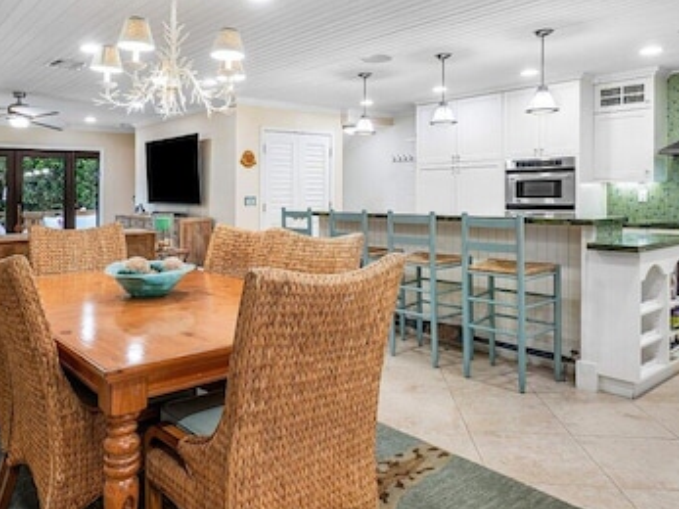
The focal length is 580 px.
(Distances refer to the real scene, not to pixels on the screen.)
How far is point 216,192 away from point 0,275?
5.61 meters

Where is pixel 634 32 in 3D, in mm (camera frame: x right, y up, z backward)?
(2145, 1632, -4247)

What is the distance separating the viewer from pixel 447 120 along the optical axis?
501cm

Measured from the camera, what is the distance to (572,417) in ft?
10.4

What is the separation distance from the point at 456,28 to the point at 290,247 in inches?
89.3

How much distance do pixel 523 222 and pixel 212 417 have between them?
2343mm

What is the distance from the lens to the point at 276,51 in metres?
4.57

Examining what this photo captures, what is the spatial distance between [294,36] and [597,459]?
10.6ft

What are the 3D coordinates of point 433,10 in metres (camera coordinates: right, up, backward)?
(0.60, 1.57, -3.65)

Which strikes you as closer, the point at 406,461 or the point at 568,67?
the point at 406,461

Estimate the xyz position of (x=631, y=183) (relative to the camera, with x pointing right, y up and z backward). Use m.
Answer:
(2.81, 0.71, -5.77)

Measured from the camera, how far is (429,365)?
4.06 metres

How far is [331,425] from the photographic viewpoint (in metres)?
1.53

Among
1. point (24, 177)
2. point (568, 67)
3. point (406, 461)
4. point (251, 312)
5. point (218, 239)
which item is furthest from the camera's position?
point (24, 177)

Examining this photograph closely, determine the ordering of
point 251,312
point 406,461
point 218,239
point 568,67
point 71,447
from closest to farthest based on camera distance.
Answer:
point 251,312
point 71,447
point 406,461
point 218,239
point 568,67

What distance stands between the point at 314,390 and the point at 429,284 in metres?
3.06

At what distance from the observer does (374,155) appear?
840 centimetres

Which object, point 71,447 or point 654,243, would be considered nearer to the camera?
point 71,447

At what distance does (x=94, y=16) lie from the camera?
11.8 ft

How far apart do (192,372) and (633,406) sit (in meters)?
2.70

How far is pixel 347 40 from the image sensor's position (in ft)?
14.0

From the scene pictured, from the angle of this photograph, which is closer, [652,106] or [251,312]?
[251,312]

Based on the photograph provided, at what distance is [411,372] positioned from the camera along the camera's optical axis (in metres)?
3.88
